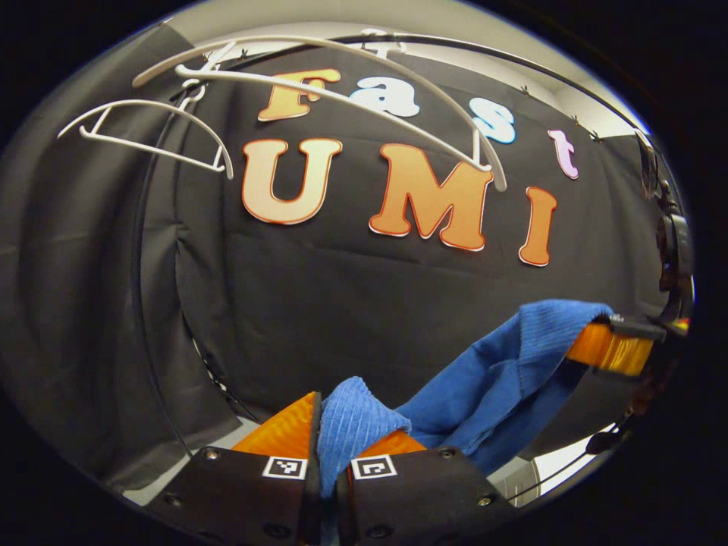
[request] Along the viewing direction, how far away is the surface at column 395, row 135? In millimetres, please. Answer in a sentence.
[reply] Measured from the camera, the surface at column 395, row 135 is 609 mm away.
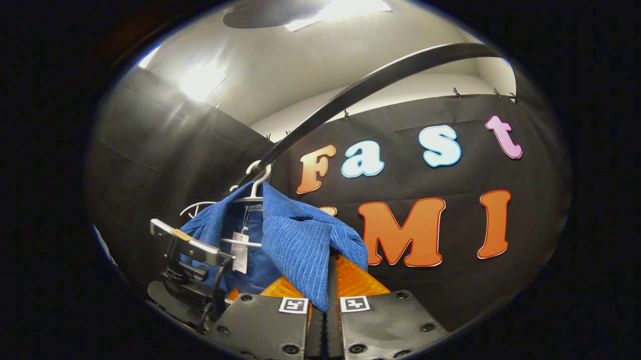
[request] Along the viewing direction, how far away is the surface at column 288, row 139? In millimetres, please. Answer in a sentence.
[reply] Measured from the camera, the surface at column 288, row 139 is 202 mm away.
